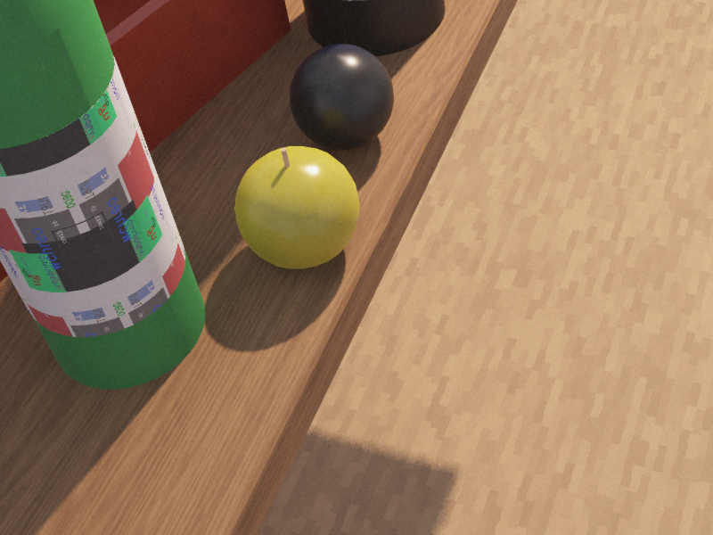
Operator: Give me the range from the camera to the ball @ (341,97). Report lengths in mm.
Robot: 541 mm
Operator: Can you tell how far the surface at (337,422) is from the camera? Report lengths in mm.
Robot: 1281 mm
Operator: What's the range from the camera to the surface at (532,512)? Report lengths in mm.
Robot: 1168 mm
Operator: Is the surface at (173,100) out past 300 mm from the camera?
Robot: Yes
